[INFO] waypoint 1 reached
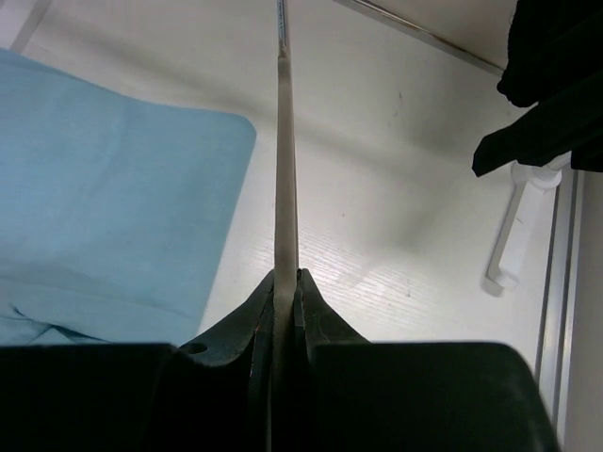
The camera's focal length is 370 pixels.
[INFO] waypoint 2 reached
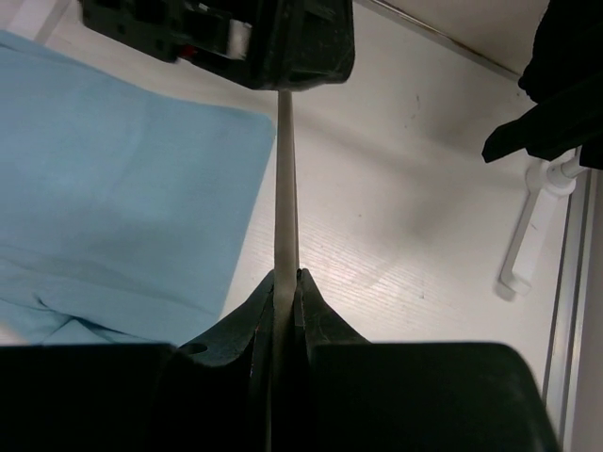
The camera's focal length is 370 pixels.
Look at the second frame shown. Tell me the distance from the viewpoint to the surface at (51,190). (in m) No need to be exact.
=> 0.37 m
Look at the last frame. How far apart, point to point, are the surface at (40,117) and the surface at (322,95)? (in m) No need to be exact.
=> 0.33 m
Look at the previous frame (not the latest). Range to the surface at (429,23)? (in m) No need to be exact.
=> 0.58 m
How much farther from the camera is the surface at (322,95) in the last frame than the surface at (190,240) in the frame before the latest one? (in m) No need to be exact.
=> 0.11 m
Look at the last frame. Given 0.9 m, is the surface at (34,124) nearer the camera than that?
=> Yes
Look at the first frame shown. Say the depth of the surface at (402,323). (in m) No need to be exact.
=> 0.43 m
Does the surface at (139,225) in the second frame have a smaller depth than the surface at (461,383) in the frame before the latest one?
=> No
